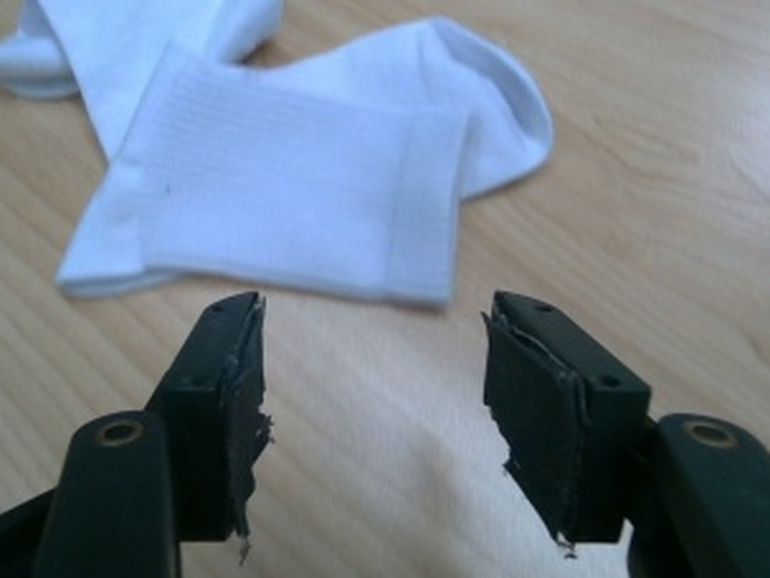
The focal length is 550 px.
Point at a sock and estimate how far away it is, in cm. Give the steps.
Pixel: (290, 176)
Endpoints: (117, 155), (538, 164)
Apparent span = √((538 − 117)² + (164 − 155)²) = 421 px
Real span ≈ 14.2 cm
Depth = focal length × real span / apparent span = 550 × 14.2 / 421 = 18.6 cm
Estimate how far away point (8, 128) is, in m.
0.221
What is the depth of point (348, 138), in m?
0.197
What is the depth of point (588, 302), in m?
0.169
